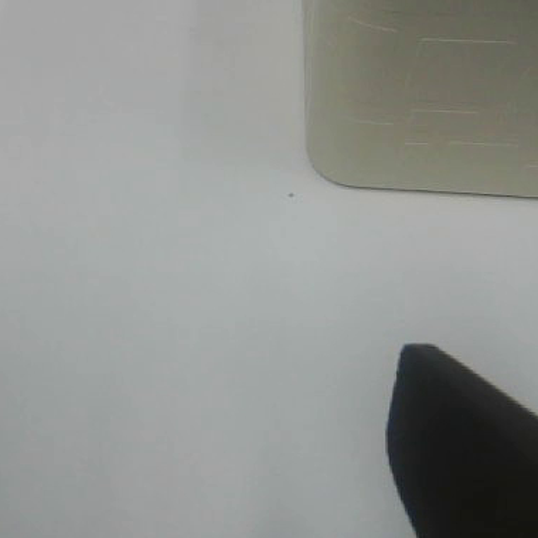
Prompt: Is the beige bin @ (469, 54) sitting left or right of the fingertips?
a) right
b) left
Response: a

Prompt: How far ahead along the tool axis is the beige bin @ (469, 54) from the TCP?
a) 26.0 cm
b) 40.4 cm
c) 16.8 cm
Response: a

